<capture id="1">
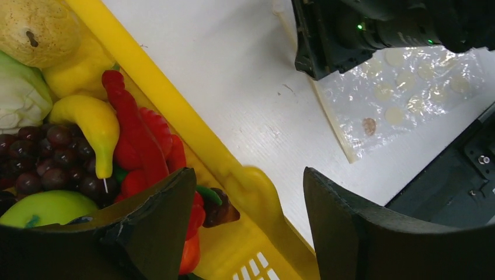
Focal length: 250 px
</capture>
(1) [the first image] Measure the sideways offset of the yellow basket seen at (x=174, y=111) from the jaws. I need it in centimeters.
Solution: Looks like 3.5 centimeters left.
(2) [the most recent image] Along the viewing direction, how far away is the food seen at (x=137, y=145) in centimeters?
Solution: Its depth is about 24.3 centimeters.
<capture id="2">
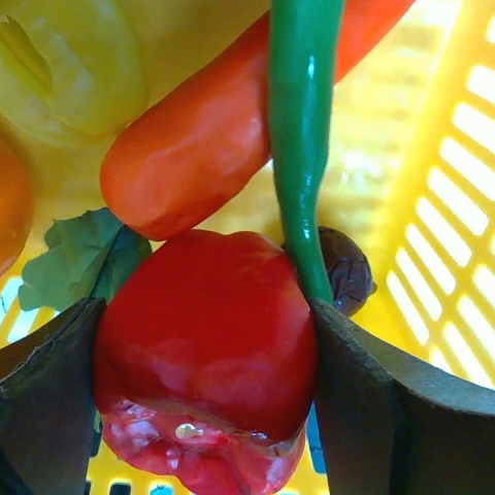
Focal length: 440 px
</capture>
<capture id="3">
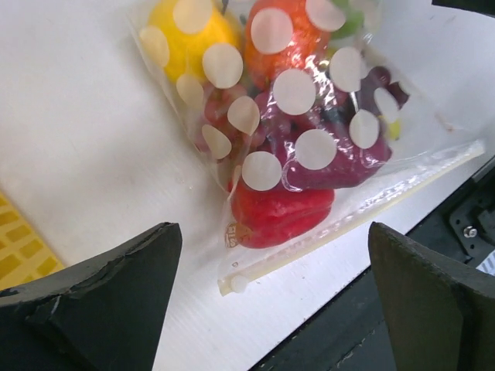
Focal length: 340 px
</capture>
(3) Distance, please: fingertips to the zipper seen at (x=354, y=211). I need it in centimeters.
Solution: Distance is 15.5 centimeters.
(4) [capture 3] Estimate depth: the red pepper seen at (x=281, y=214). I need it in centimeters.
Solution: 25.0 centimeters or so.
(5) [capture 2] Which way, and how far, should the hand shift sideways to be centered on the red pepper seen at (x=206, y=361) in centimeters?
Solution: About 0.1 centimeters right, I think.
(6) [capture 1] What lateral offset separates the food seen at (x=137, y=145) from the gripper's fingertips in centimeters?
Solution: It comes to 10.6 centimeters left.
